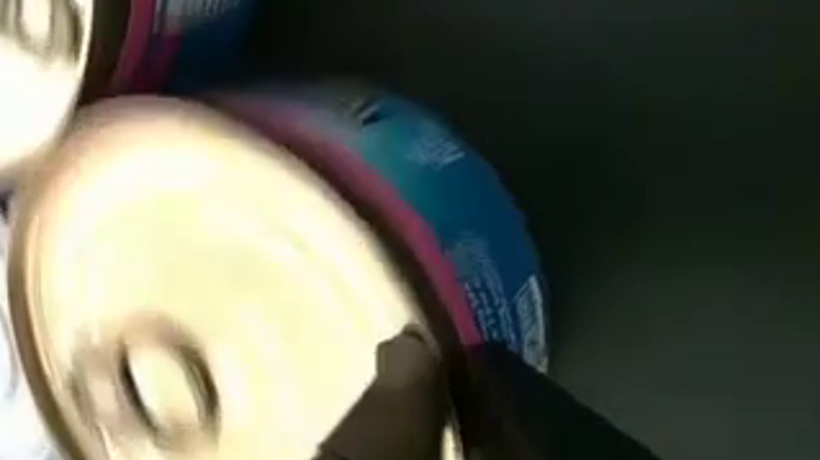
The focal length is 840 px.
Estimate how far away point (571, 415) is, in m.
0.081
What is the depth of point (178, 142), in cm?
11.4
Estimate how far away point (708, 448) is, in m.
0.126
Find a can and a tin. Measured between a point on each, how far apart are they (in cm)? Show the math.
Can: at (212, 294), depth ~ 11.9 cm
Tin: at (366, 137), depth ~ 11.1 cm
Difference in the image plane ~ 3.1 cm
Depth difference = 11.9 - 11.1 = 0.8 cm
Straight-line distance = sqrt(difference in the image plane**2 + depth difference**2) = sqrt(3.1**2 + 0.8**2) = 3.2 cm
